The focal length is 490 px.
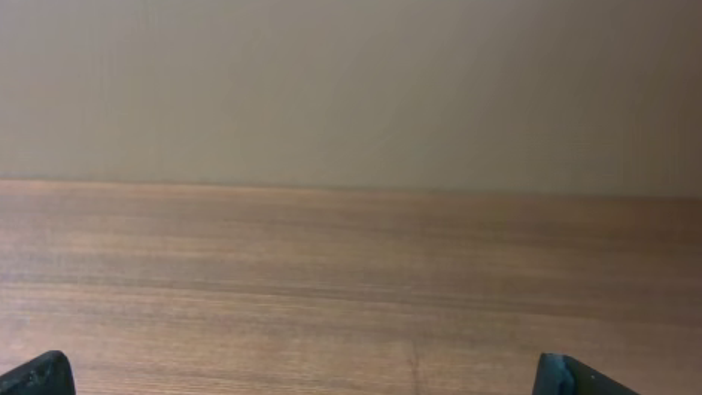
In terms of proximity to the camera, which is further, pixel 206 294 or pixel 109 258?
pixel 109 258

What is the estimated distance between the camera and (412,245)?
516mm

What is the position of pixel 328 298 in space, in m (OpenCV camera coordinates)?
(-0.020, 0.089, 0.425)

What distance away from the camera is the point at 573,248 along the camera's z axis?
527 mm

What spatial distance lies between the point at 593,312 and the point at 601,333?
2.7 cm

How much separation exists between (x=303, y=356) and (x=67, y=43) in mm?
473

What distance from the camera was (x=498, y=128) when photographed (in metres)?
0.619

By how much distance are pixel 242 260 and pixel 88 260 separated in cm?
15.3

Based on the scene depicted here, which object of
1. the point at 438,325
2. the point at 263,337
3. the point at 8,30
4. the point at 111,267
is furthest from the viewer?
the point at 8,30

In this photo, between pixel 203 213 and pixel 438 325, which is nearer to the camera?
pixel 438 325

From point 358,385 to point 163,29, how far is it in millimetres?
453

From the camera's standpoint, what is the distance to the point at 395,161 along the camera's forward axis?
24.91 inches

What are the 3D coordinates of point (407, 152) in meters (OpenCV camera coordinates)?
(0.071, -0.057, 0.628)

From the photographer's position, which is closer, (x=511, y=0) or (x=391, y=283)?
(x=391, y=283)

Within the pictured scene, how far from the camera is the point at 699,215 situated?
24.37 inches

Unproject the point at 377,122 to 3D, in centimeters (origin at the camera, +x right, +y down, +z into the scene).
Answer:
(3.2, -9.3, 61.0)

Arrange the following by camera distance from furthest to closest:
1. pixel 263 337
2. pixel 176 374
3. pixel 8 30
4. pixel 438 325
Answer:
1. pixel 8 30
2. pixel 438 325
3. pixel 263 337
4. pixel 176 374

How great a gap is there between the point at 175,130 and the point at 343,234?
26.2 cm

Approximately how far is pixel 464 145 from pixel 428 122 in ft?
0.183

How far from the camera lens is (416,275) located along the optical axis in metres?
0.467

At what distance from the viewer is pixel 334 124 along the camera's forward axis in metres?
0.609

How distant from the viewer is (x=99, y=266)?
44.9 centimetres

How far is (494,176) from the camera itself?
25.44 inches
